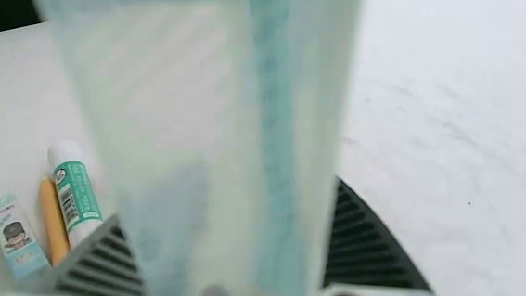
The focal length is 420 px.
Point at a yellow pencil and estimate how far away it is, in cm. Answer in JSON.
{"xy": [50, 210], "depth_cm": 22.2}
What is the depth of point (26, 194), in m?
0.244
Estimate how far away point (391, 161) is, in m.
0.263
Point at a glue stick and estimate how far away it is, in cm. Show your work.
Position in the image: (77, 200)
Edge pixels: (58, 197), (91, 188)
Size in pixels = √((91 - 58)² + (197 - 188)²) = 34 px
True size ≈ 1.7 cm
Distance from the camera = focal length · true size / size in pixels = 420 · 1.7 / 34 = 21.0 cm
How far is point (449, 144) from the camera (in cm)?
27.2
